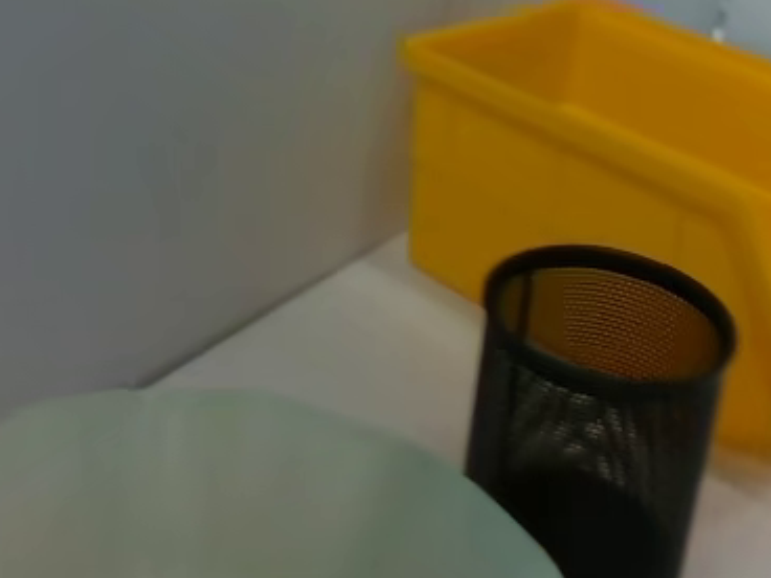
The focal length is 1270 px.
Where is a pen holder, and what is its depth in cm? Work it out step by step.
Location: (596, 430)
Edge pixels: (473, 403), (704, 458)
Size in the image = sqrt((704 - 473)^2 + (458 - 403)^2) = 237 px
Actual size: about 7.5 cm
Depth = focal length * actual size / size in the image = 1270 * 7.5 / 237 = 40.2 cm
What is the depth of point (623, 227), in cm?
52.1
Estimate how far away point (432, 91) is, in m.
0.58
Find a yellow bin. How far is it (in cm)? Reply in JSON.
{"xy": [667, 179], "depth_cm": 49.3}
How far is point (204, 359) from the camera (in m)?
0.55
